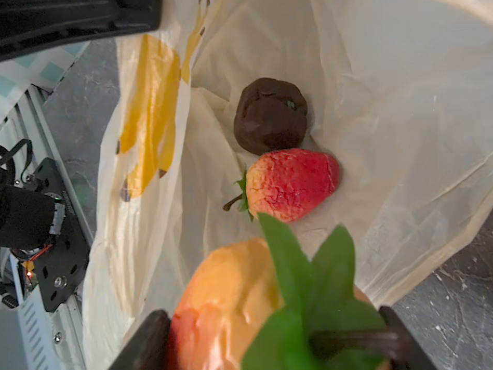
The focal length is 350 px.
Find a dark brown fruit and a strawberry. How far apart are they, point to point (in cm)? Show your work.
Dark brown fruit: at (272, 110), depth ≈ 27.8 cm
Strawberry: at (293, 177), depth ≈ 25.5 cm
Gap across the image ≈ 5.0 cm
Depth gap = 27.8 - 25.5 = 2.3 cm
Straight-line distance = √(gap across the image² + depth gap²) = √(5.0² + 2.3²) = 5.5 cm
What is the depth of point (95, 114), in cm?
49.8
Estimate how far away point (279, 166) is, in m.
0.261
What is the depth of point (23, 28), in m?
0.123
